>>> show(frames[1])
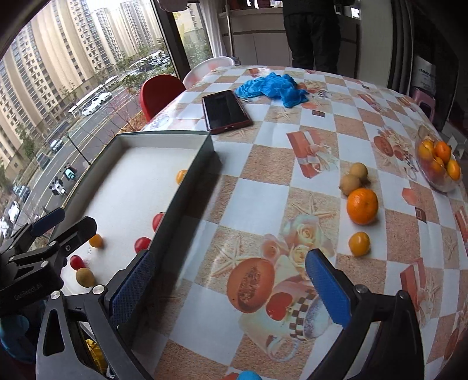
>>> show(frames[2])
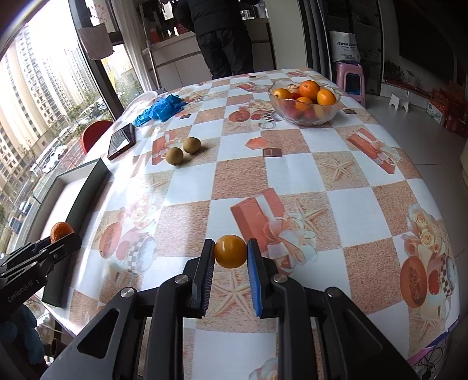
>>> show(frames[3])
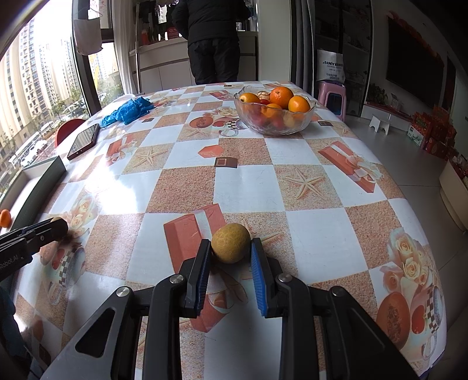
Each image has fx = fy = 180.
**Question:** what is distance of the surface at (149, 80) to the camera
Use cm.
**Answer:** About 126.5 cm from the camera.

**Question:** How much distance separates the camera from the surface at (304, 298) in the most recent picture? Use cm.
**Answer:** About 6.1 cm from the camera.

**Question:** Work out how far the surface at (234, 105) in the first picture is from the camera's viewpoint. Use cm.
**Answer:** The camera is 31.4 cm from the surface at (234, 105) in the first picture.

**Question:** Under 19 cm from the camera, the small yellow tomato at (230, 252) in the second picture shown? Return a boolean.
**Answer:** true

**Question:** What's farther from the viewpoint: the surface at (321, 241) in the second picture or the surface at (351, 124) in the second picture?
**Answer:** The surface at (351, 124) in the second picture is the more distant one.

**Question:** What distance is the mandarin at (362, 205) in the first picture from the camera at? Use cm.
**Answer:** Somewhere near 14.0 cm.

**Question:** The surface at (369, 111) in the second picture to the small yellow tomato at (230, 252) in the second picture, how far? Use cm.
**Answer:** That's roughly 200.6 cm.

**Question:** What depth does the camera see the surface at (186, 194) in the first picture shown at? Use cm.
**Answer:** 20.1 cm from the camera.

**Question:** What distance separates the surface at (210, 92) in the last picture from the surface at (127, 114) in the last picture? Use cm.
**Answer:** That's roughly 24.6 cm.

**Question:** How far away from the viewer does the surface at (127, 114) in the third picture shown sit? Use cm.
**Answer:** That's 33.1 cm.

